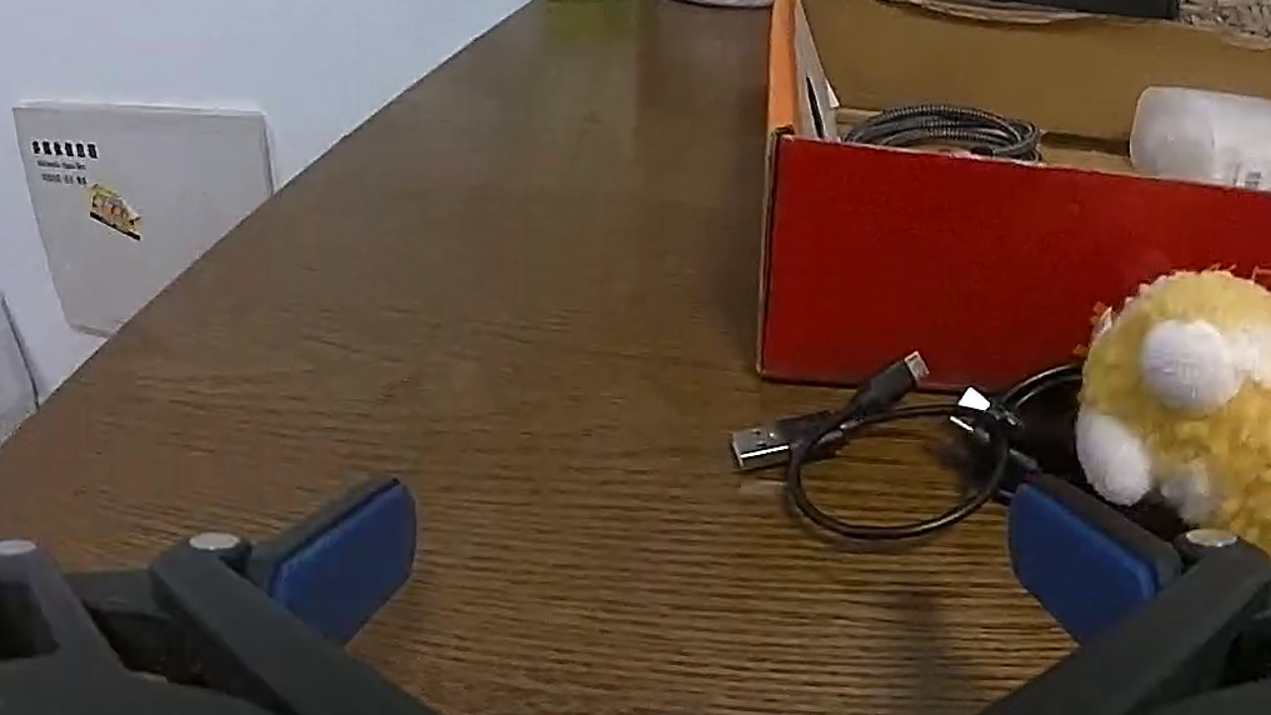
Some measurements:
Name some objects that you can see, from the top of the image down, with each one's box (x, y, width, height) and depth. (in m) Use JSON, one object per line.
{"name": "coiled black cable", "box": [845, 104, 197, 56], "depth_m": 0.423}
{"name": "black USB cable", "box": [731, 354, 349, 190], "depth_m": 0.224}

